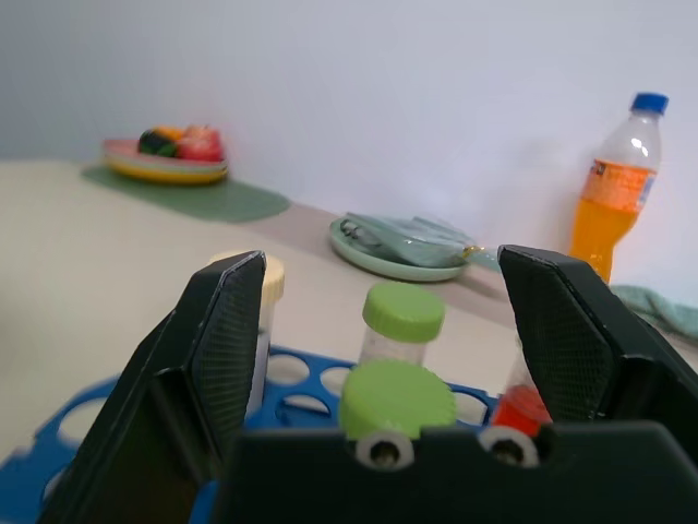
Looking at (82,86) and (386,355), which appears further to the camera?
(82,86)

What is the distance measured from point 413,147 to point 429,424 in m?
0.579

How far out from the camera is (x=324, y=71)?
2.209 feet

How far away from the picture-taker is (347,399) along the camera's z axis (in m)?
0.123

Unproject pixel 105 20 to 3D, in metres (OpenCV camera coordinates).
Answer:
(-0.468, -0.467, 0.826)

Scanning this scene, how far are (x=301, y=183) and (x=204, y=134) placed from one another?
0.620 ft

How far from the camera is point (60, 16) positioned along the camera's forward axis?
34.21 inches

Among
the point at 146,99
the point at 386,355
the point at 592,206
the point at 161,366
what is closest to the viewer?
the point at 161,366

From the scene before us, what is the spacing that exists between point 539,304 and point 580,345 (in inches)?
0.60

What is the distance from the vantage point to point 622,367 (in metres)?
0.061

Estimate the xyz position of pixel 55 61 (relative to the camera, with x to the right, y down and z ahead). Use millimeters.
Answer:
(-623, -425, 910)

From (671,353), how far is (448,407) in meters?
0.069

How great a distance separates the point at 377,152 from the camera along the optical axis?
673 mm

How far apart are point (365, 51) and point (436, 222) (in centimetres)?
27.3

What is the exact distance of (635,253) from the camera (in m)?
0.545

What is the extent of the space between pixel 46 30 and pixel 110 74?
0.640 feet

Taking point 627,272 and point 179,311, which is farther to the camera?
point 627,272

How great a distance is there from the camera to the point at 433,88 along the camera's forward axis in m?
0.610

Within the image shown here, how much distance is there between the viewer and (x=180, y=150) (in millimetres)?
731

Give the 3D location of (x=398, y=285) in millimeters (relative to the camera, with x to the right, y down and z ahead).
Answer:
(24, 11, 196)

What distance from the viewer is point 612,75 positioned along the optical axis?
51.2 cm

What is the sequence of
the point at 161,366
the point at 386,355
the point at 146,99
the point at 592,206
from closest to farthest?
the point at 161,366, the point at 386,355, the point at 592,206, the point at 146,99
